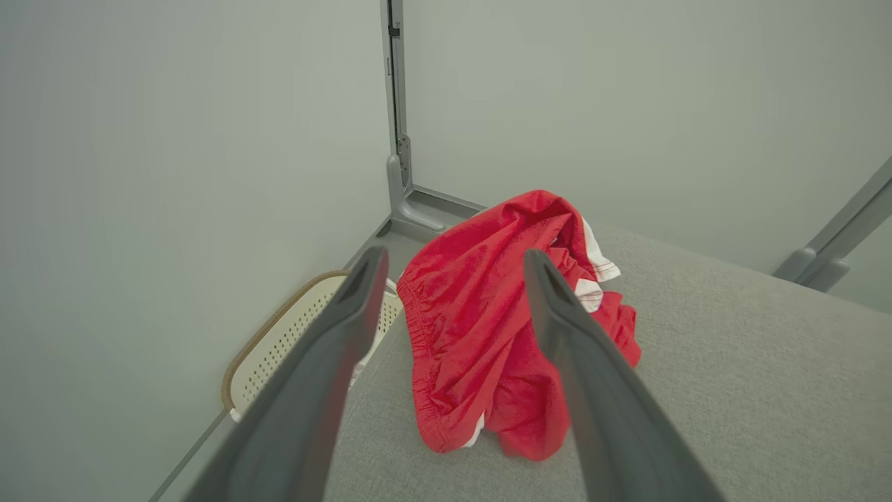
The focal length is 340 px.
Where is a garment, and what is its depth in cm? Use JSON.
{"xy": [481, 328], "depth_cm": 25.2}
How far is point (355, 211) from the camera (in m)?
0.775
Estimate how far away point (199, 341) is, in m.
0.478
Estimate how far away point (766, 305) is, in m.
0.387
